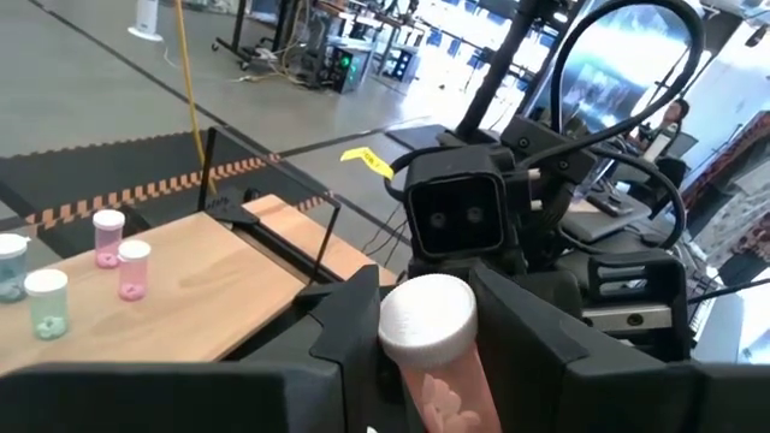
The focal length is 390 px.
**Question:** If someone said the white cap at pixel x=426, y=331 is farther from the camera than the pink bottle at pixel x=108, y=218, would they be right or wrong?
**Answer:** wrong

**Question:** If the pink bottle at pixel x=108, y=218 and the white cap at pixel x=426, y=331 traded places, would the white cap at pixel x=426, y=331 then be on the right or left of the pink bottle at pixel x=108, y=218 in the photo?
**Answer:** left

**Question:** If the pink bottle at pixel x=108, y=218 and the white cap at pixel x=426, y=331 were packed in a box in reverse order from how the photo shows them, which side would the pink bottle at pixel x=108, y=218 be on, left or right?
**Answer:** right

